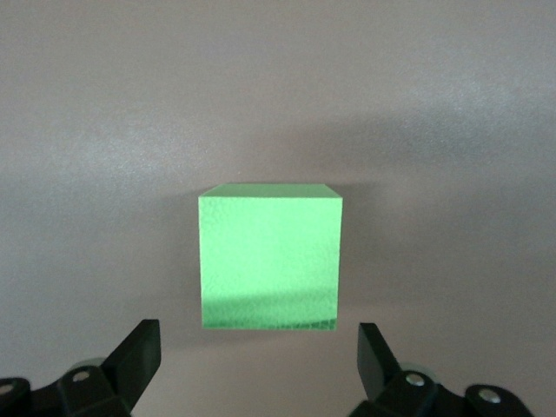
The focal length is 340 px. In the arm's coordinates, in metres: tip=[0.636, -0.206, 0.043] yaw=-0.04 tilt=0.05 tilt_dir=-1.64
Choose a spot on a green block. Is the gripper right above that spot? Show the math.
Green block: pixel (268, 258)
Going straight down, the gripper lands at: (264, 302)
Offset right in the image ≈ 0.006 m
Offset up in the image ≈ 0.044 m
Image right, in the arm's axes = (cos(yaw), sin(yaw)) = (cos(-0.04), sin(-0.04)) = (0.999, -0.040)
Image up, in the arm's axes = (-sin(yaw), cos(yaw)) = (0.040, 0.999)
Move = offset right * image right + offset up * image up = 0.006 * (0.999, -0.040) + 0.044 * (0.040, 0.999) = (0.008, 0.044) m
New position = tip + move = (0.636, -0.206) + (0.008, 0.044) = (0.644, -0.162) m
Length of the move = sqrt(0.008^2 + 0.044^2) = 0.045 m
Lined up (within 0.02 m)? 0.045 >= 0.02, so no
